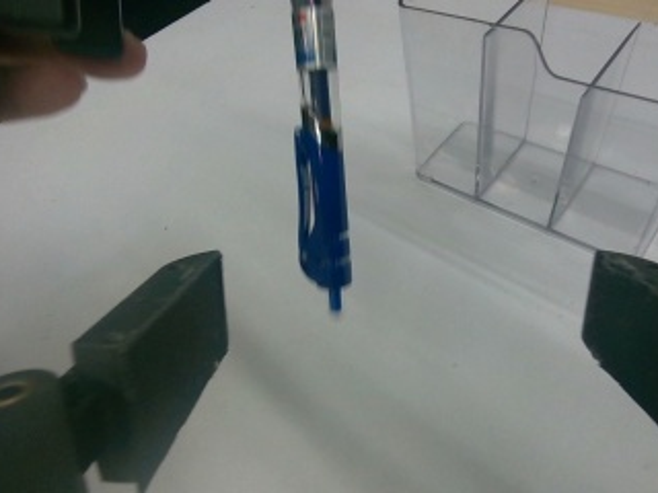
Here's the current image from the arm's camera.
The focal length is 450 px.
The camera is separated from the spot at x=77, y=325 by 9.7 inches.
The distance from the camera to the spot at x=42, y=212 exceeds that to the spot at x=552, y=109 by 5.8 inches.
The depth at the spot at x=258, y=381 is 8.0 inches.
From the viewpoint of this photo, the spot at x=274, y=315 is 8.8 inches away.
Between the spot at x=42, y=212 and the spot at x=552, y=109, the distance is 12.4 inches.
In this photo, of the spot at x=636, y=220 and the spot at x=110, y=122, the one closer to the camera is the spot at x=636, y=220.
The distance separating the spot at x=110, y=122 and the spot at x=77, y=325 is roughly 7.6 inches.
